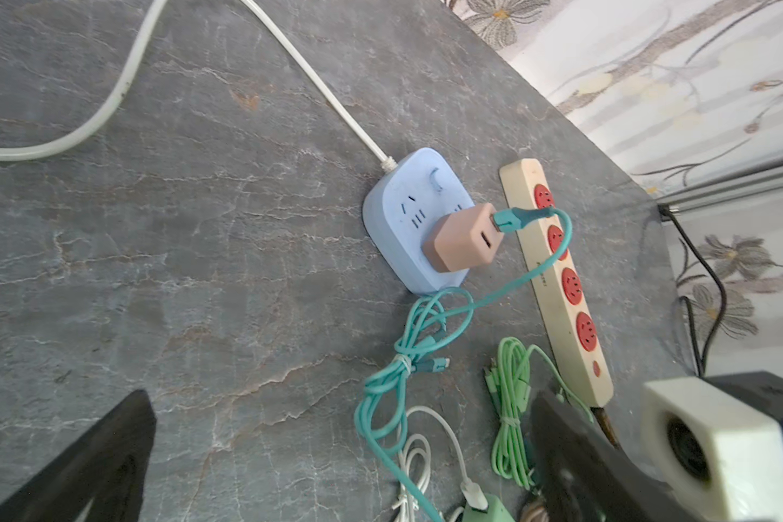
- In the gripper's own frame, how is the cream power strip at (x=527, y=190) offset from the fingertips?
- right: 7.7 inches / down: 2.9 inches / forward: 11.7 inches
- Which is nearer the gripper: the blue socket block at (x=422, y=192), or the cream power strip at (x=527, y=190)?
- the blue socket block
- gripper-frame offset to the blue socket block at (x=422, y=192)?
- right: 2.4 inches / down: 1.2 inches / forward: 7.8 inches
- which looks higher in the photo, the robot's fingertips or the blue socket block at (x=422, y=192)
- the blue socket block at (x=422, y=192)
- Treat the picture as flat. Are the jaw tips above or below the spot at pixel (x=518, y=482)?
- above
